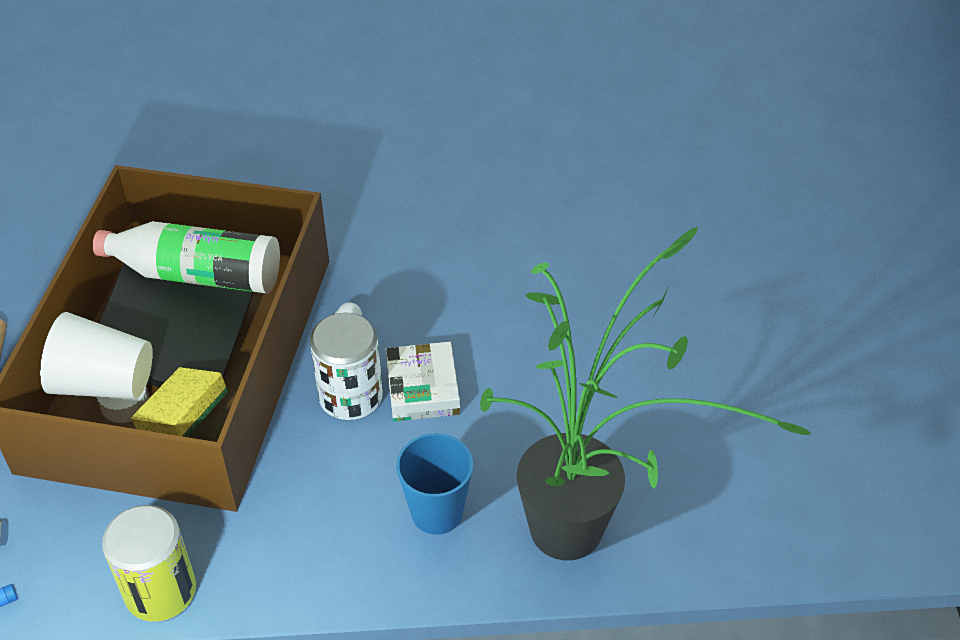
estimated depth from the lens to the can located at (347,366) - 1.44 meters.
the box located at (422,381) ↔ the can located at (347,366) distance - 0.11 meters.
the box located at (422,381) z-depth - 1.52 meters.
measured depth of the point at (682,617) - 1.37 meters.
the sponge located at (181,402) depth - 1.43 meters.
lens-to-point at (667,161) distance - 1.80 meters.
